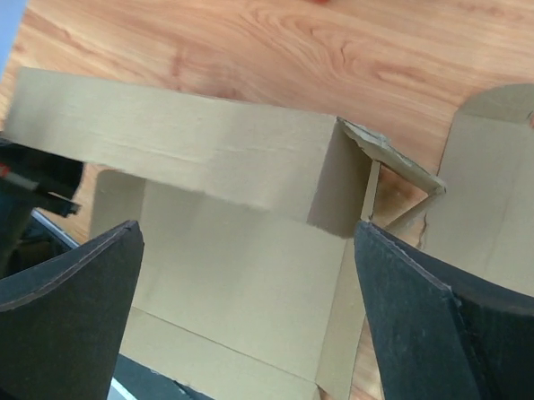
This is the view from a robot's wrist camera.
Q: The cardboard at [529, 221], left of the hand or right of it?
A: In this image, the cardboard at [529, 221] sits on the gripper's right.
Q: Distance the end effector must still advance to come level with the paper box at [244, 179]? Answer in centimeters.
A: Projected onto the approach axis, the distance from the fingertips to the paper box at [244, 179] comes to 6.1 centimeters.
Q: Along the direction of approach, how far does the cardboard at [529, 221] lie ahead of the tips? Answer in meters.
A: The cardboard at [529, 221] lies ahead of the gripper tips, along the gripper axis, by 0.104 meters.
